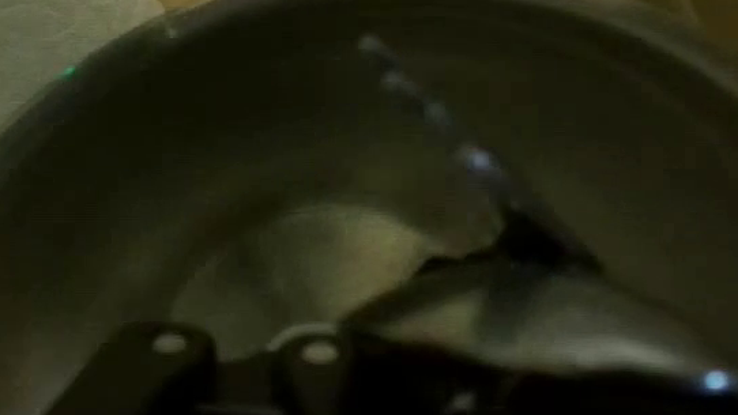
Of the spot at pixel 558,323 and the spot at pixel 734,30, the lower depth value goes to the spot at pixel 558,323.
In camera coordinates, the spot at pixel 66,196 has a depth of 21.2 cm.
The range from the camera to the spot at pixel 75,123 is 19.9 cm.
